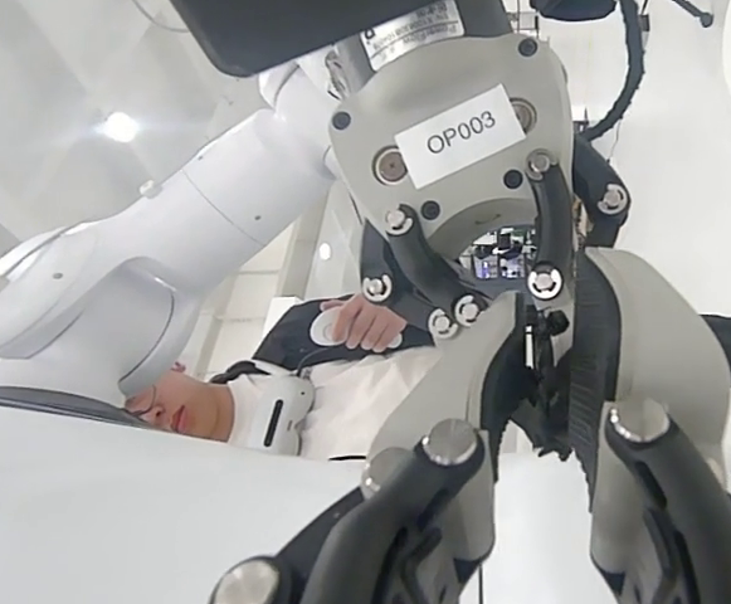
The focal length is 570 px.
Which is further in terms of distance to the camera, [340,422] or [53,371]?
[340,422]

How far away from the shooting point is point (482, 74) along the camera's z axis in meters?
0.155

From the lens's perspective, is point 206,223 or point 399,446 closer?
point 399,446

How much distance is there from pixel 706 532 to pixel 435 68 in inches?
5.38

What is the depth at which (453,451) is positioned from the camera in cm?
8.6

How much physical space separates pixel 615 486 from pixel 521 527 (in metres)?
0.288

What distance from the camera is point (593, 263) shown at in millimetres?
111

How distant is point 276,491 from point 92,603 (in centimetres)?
9.8

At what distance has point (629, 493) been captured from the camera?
0.255ft

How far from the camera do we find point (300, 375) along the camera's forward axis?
3.604ft

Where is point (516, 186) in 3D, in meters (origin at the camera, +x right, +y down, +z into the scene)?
(0.044, -0.033, 0.156)

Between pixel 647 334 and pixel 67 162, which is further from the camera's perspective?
pixel 67 162

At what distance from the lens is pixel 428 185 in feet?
0.535

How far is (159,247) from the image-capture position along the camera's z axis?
53.8cm

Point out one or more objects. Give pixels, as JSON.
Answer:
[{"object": "dark tie", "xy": [546, 389]}]

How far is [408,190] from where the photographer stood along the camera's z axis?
0.544ft

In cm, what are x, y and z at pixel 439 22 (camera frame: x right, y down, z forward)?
(2.1, -7.8, 15.5)

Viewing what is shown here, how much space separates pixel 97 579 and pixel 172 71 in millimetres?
5557
